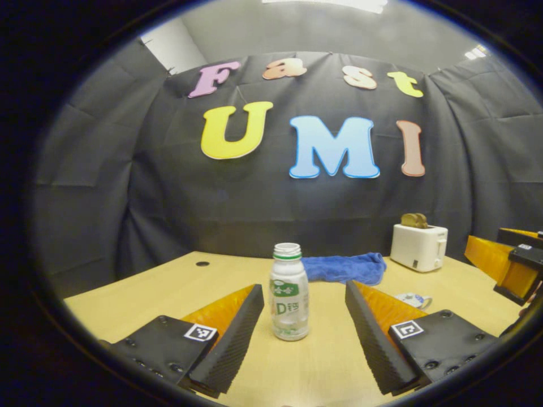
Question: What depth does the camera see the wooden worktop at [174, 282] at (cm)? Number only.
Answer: 50.1

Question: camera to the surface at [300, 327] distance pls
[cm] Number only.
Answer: 24.8

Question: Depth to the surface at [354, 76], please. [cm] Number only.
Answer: 74.7

